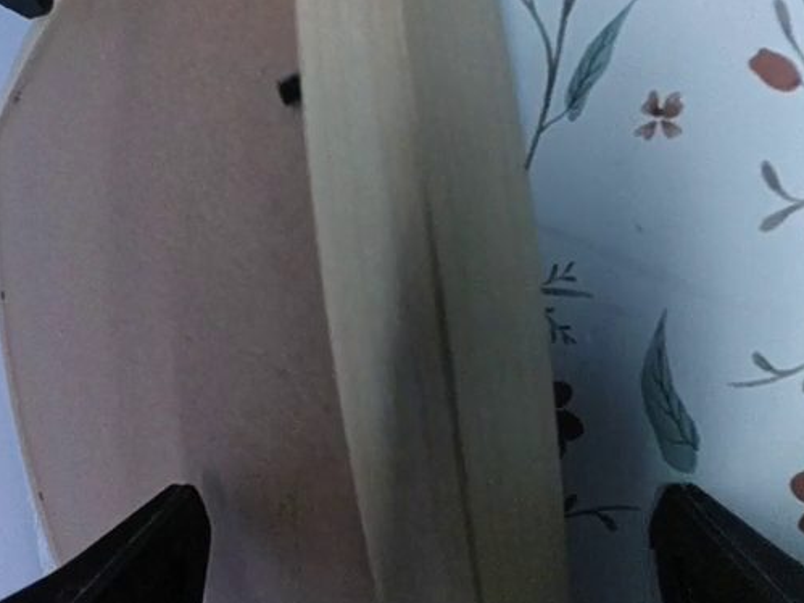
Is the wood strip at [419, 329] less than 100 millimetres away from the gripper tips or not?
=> yes
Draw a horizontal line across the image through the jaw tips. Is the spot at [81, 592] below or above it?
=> below
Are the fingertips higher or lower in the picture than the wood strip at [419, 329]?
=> lower
